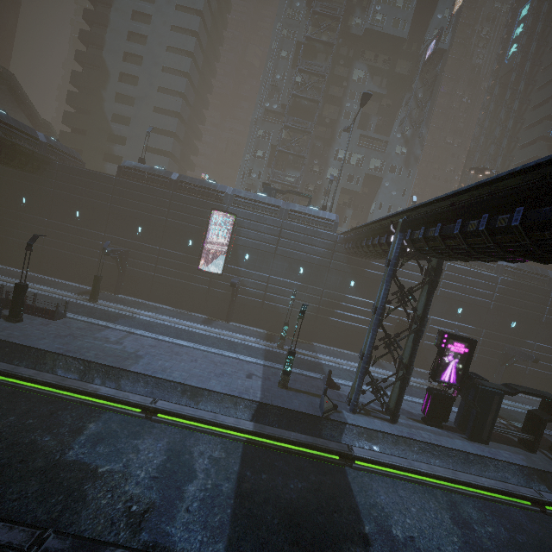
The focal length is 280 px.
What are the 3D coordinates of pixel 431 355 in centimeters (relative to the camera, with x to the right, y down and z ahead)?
(1716, 879, 3042)

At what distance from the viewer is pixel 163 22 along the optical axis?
41.0m

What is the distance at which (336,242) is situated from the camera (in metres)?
29.5

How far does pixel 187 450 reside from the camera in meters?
12.0

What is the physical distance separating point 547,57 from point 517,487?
60.7 meters

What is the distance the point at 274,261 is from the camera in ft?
97.1

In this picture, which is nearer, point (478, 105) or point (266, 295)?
point (266, 295)

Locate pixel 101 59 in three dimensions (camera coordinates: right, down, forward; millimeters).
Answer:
(-26104, -32291, 41250)

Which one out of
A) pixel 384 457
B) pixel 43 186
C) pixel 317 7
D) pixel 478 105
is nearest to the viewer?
pixel 384 457

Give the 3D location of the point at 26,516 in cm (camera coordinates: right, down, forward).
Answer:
(-727, 699, 803)

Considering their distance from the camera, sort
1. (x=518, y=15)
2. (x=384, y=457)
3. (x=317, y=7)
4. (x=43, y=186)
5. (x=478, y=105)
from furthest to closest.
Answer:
(x=478, y=105), (x=518, y=15), (x=317, y=7), (x=43, y=186), (x=384, y=457)

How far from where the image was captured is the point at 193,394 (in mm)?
15102

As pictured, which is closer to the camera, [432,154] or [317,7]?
[317,7]

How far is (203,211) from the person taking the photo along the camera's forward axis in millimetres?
28969

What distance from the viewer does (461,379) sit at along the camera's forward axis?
17.5 metres

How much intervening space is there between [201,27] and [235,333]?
46562 millimetres

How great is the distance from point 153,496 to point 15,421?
22.3 feet

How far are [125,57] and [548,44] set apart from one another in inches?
2571

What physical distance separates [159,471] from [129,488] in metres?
1.18

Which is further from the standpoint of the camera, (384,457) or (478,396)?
(478,396)

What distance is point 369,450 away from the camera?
553 inches

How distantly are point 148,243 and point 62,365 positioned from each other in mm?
17013

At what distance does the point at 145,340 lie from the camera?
64.3ft
